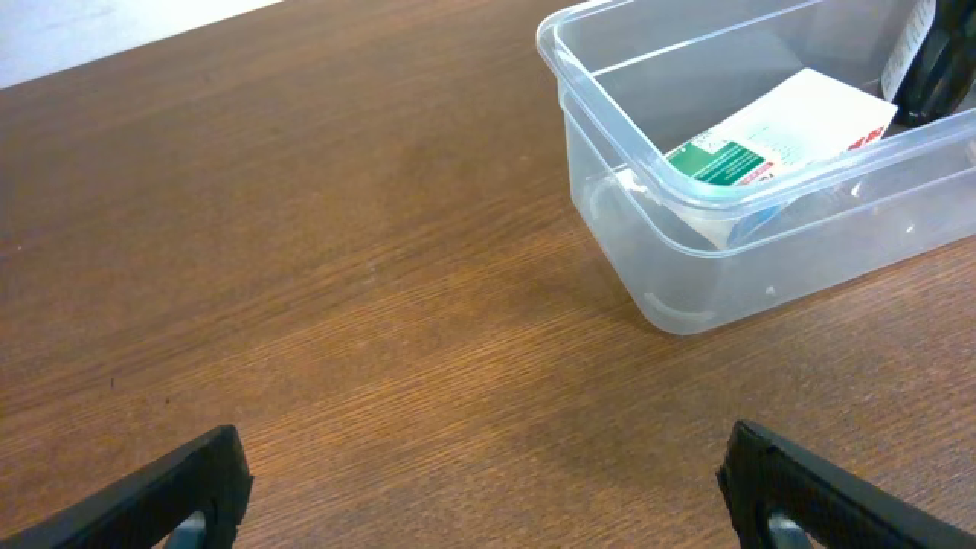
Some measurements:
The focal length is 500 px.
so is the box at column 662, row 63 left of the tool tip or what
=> no
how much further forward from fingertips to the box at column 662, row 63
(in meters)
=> 0.196 m
